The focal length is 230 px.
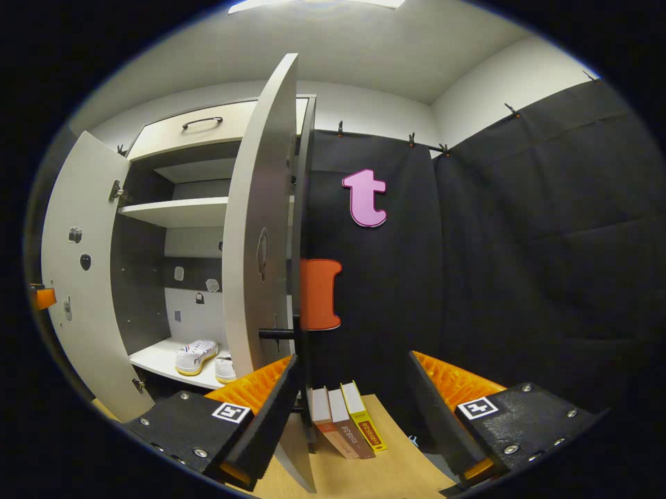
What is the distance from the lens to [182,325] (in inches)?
22.84

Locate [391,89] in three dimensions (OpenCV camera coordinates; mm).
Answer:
(485, -1660, 1436)

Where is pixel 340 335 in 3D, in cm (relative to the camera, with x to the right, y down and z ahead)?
(2.4, 38.2, 80.1)

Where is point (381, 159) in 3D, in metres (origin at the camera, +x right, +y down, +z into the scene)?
(0.211, -0.457, 0.894)

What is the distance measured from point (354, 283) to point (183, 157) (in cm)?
74.6

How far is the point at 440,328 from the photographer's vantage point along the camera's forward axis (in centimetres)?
82.5

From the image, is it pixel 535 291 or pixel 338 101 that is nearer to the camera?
pixel 535 291

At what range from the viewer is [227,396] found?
79 mm

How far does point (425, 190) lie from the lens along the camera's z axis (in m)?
0.896

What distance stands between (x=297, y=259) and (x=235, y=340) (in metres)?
0.247

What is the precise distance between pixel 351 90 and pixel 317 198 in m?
1.471

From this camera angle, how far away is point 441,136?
1.420m

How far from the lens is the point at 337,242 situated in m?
0.832

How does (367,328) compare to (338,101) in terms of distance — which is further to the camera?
(338,101)

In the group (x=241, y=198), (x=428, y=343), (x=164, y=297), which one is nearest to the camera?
(x=241, y=198)

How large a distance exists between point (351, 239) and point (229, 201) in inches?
28.21

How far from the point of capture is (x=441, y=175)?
0.920 metres

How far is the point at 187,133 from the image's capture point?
383 millimetres

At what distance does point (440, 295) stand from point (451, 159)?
2.432ft

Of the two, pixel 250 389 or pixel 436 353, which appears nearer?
pixel 250 389

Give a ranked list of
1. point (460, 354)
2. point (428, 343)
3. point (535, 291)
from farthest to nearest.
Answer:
point (428, 343)
point (460, 354)
point (535, 291)

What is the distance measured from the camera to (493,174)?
2.108 ft

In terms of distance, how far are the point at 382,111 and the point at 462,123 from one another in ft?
2.110
